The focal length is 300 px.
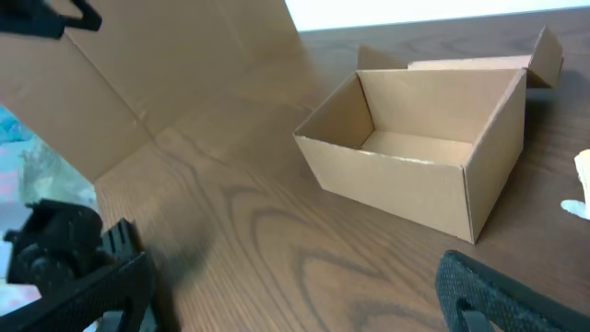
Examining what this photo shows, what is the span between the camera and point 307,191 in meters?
0.419

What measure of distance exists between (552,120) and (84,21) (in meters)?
0.486

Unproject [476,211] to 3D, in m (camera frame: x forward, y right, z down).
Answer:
(0.253, 0.156, 0.040)

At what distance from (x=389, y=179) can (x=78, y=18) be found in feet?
1.042

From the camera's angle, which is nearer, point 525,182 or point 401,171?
point 401,171

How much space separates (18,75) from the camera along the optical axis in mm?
681

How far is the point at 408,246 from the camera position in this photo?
29.7cm

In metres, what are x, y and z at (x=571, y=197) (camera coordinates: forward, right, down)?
(0.263, 0.248, 0.029)

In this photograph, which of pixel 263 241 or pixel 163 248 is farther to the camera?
pixel 163 248

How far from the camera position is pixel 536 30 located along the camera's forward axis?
0.456 meters

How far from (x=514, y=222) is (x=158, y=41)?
89.1 cm

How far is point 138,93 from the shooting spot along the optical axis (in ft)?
2.737

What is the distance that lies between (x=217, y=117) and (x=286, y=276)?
538 mm

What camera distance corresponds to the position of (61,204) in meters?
0.344

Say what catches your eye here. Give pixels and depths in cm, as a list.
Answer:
- container (405, 188): 27.7 cm

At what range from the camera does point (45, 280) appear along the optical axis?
30.2 cm

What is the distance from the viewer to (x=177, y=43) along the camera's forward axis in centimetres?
85.7

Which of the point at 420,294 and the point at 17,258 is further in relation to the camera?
the point at 17,258
